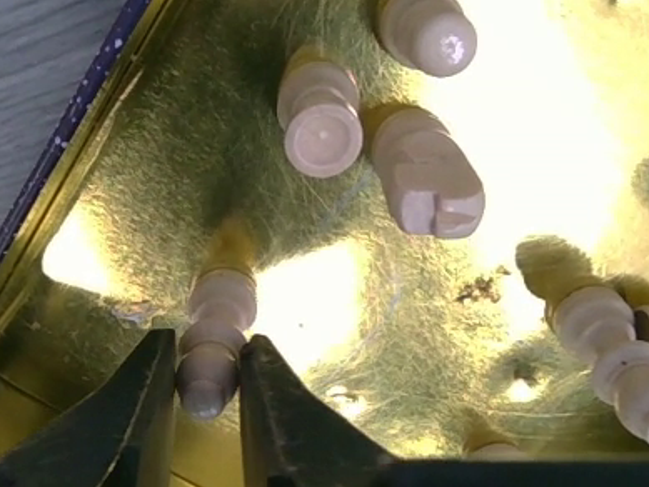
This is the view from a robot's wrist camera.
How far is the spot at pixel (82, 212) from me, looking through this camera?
roughly 16.3 centimetres

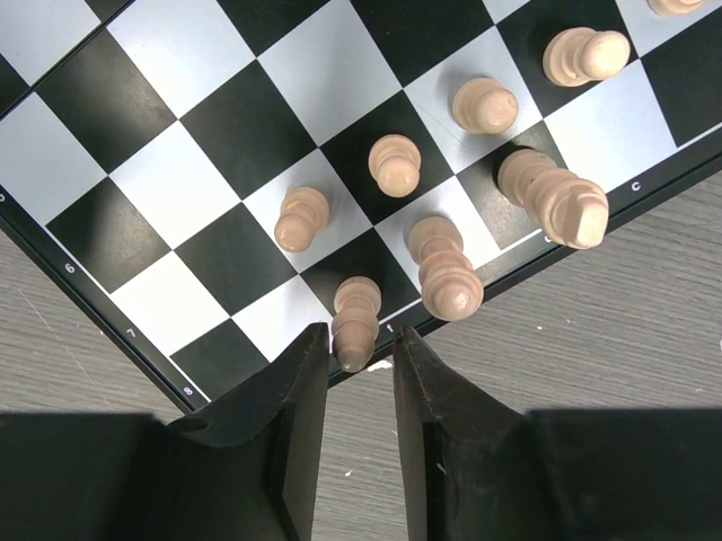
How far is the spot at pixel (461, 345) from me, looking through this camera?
roughly 20.1 centimetres

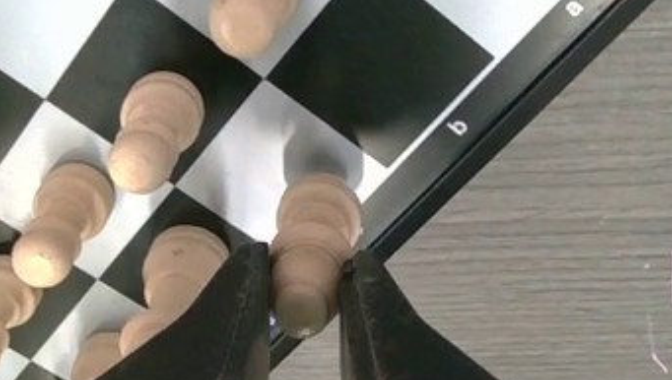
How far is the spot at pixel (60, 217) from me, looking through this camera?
roughly 16.4 centimetres

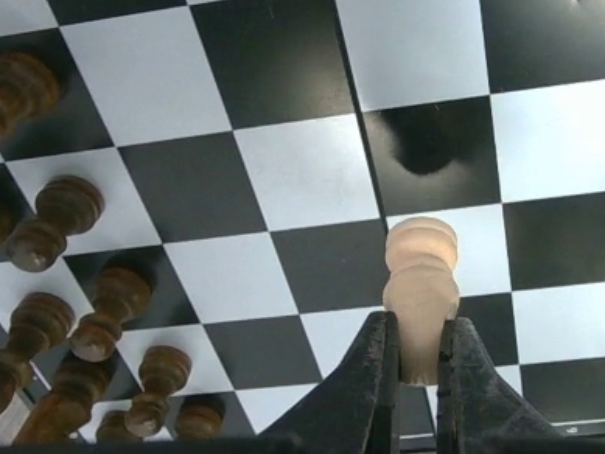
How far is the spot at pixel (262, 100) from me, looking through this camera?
roughly 16.9 centimetres

